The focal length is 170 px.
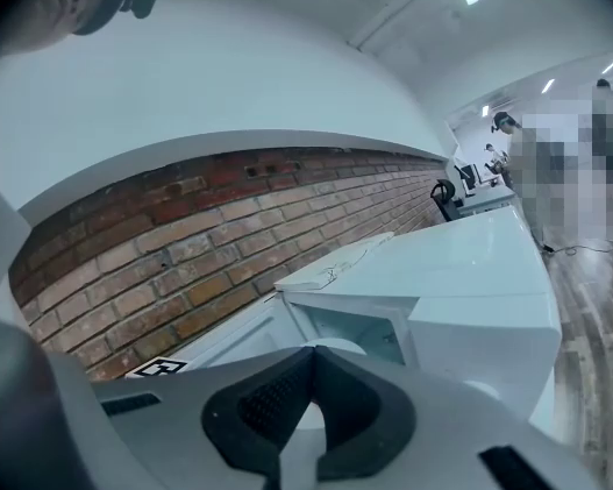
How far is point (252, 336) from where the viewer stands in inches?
13.80

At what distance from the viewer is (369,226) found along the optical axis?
0.836 metres

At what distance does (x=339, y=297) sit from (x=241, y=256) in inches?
14.33

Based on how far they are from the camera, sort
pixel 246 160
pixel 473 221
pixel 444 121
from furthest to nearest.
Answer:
pixel 444 121, pixel 246 160, pixel 473 221

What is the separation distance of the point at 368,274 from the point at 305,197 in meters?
0.501

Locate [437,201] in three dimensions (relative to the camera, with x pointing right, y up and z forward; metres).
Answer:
(0.879, 0.310, 1.003)

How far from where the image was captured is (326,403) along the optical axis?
0.268ft

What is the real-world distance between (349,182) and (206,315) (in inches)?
31.84

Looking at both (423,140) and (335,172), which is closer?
(335,172)

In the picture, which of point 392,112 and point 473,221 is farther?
point 392,112

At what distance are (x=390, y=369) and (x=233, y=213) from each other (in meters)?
0.545

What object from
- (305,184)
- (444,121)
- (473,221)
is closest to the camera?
(473,221)

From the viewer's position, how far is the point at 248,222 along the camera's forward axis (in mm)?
535

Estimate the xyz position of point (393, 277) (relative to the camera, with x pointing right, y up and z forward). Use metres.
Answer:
(0.100, -0.036, 0.185)

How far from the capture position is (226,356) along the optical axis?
30.5cm

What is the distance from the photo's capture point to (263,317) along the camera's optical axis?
0.371m

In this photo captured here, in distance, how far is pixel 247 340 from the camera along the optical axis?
0.341 meters

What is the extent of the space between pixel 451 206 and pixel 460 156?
2.650 metres

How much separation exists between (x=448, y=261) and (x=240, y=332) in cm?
38.1

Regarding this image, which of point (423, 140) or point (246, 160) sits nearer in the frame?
point (246, 160)

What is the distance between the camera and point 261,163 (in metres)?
0.605

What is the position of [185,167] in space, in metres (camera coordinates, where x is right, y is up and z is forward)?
(-0.367, 0.241, 0.467)

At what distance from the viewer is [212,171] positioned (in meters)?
0.508
